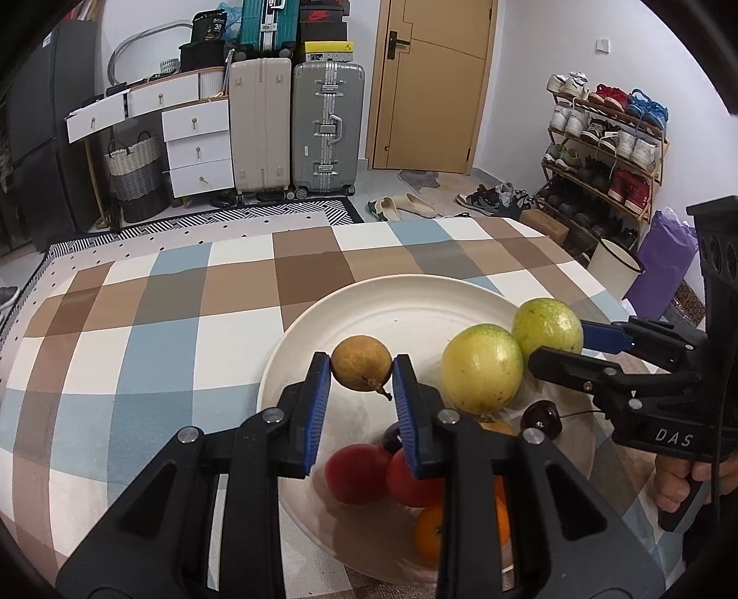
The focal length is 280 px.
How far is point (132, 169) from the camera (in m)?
1.228
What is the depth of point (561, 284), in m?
0.320
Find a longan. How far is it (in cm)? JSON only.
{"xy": [361, 363], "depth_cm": 12.2}
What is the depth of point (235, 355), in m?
0.205
